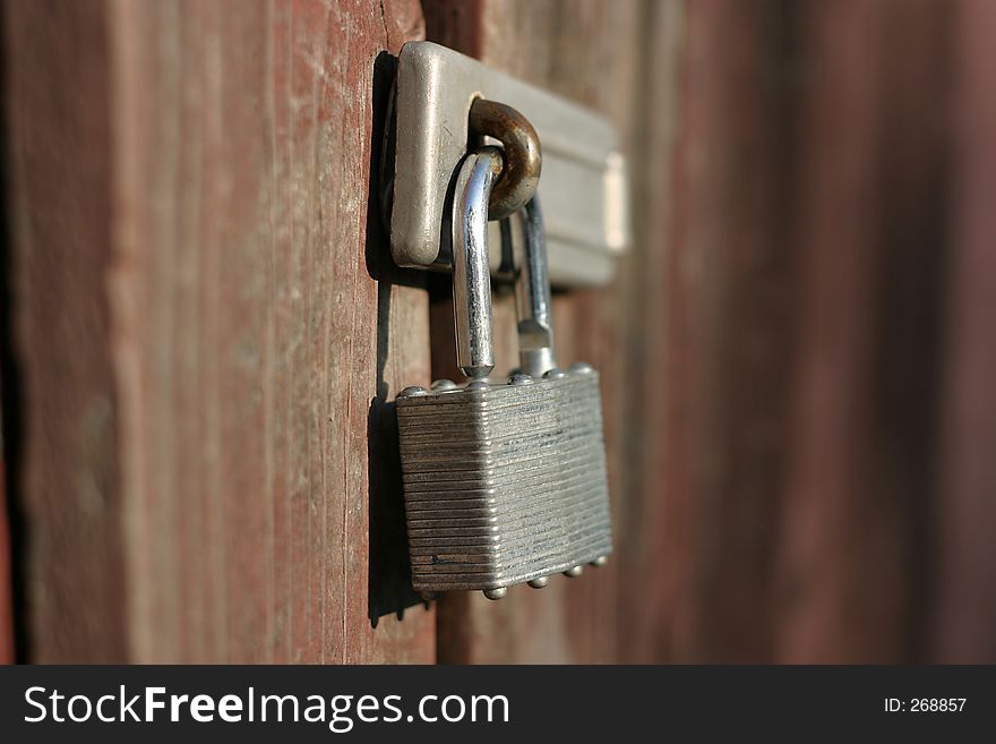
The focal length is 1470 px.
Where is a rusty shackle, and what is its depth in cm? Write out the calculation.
Position in the image: (515, 155)
Opposite edges: (496, 101), (520, 208)
Size in pixels = √((520 − 496)² + (208 − 101)²) = 110 px
Real size ≈ 1.8 cm
Depth = focal length × real size ÷ size in pixels = 1470 × 1.8 ÷ 110 = 24.1 cm
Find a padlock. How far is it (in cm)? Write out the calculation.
Position in the image: (506, 433)
Opposite edges: (492, 147), (503, 596)
Size in pixels = √((503 − 492)² + (596 − 147)²) = 449 px
Real size ≈ 7.0 cm
Depth = focal length × real size ÷ size in pixels = 1470 × 7.0 ÷ 449 = 22.9 cm
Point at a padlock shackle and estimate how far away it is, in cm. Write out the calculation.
Position in the image: (473, 261)
Opposite edges: (471, 378), (480, 147)
Size in pixels = √((480 − 471)² + (378 − 147)²) = 231 px
Real size ≈ 3.6 cm
Depth = focal length × real size ÷ size in pixels = 1470 × 3.6 ÷ 231 = 22.9 cm
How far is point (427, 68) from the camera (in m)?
0.226
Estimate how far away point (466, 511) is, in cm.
22.5
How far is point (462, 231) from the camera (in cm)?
22.8
